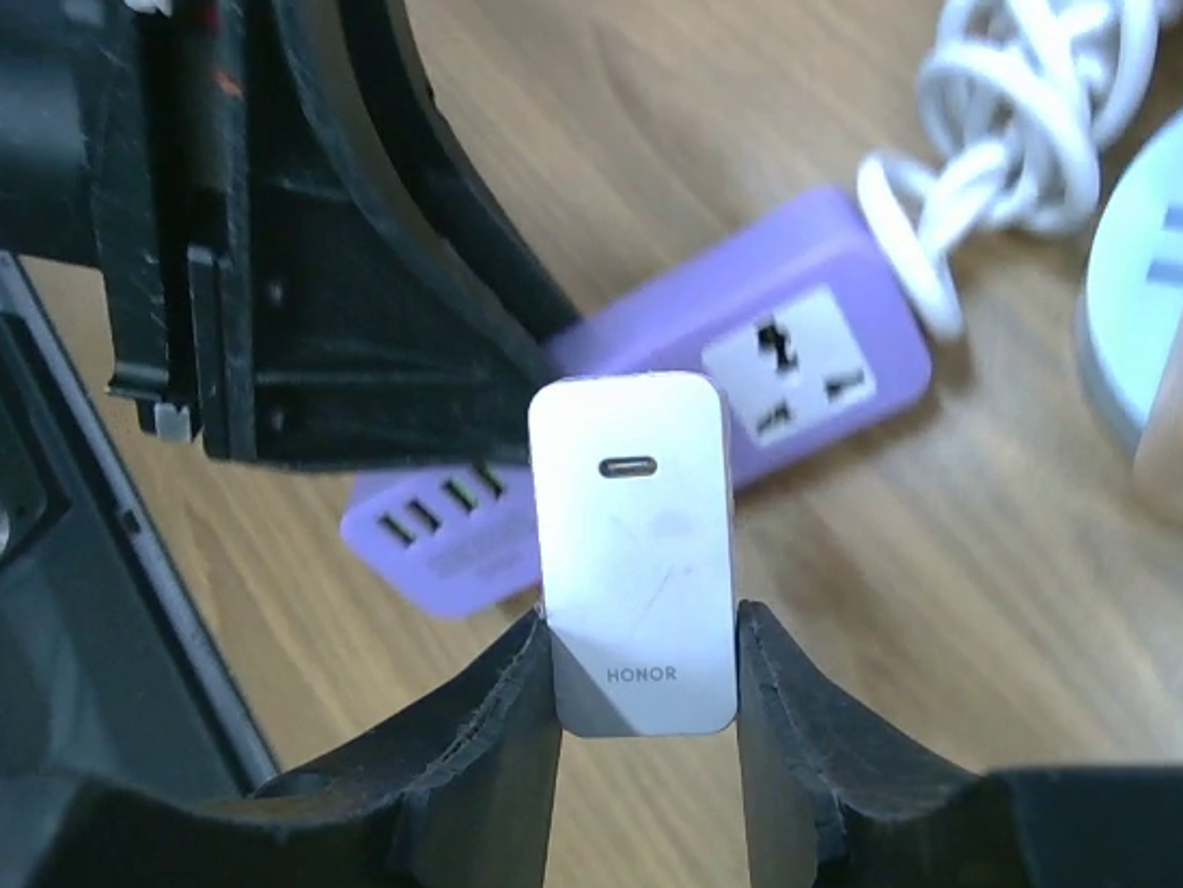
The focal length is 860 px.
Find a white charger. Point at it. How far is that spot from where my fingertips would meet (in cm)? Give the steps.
Where the fingertips would meet: pixel (651, 623), depth ≈ 14.9 cm
White charger: pixel (630, 451), depth ≈ 12.7 cm
Forward = object depth − fingertip depth = 12.7 − 14.9 = -2.2 cm
Right of the fingertips ≈ -0.2 cm
Down from the fingertips ≈ -2.8 cm
Total distance = √(forward² + right² + down²) = √((-2.2)² + (-0.2)² + (-2.8)²) = 3.6 cm
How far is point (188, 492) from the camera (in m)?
0.326
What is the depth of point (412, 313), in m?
0.176
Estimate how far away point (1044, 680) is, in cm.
21.4
